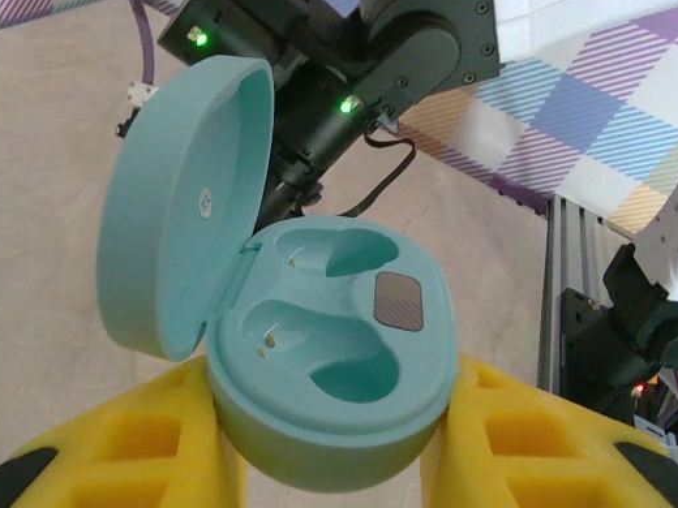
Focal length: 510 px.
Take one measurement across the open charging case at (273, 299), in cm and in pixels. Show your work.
Actual size ≈ 5.9 cm
Opposite edges: (129, 131), (411, 460)
Apparent size = √((411 − 129)² + (460 − 131)²) = 433 px
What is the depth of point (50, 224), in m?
0.42
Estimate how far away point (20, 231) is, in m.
0.41
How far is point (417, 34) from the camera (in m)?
0.24
